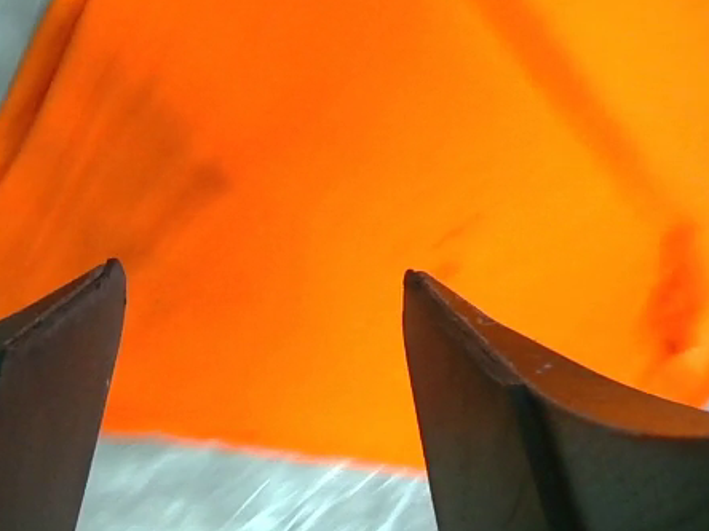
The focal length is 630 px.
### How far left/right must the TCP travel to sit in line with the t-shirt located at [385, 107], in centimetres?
right 4.2 centimetres

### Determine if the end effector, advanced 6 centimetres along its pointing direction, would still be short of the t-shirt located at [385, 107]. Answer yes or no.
yes

